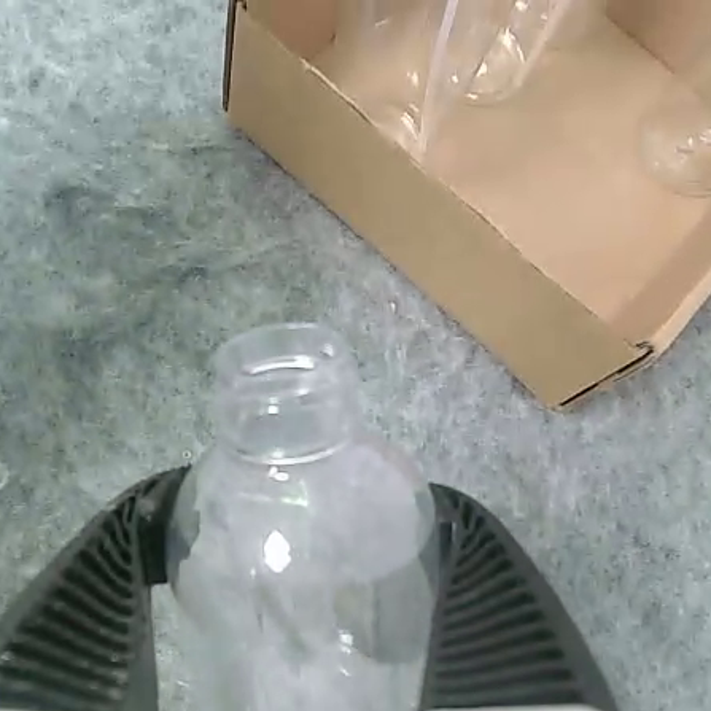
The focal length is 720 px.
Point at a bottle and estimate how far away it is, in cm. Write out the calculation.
Pixel: (301, 547)
Edges: (167, 543), (436, 543)
Apparent size = 436 - 167 = 269 px
True size ≈ 4.4 cm
Depth = focal length × true size / apparent size = 720 × 4.4 / 269 = 11.8 cm
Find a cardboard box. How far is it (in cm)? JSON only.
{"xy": [549, 245], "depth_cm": 25.9}
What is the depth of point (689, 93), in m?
0.294
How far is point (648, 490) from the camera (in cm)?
23.3
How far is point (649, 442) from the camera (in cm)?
23.8
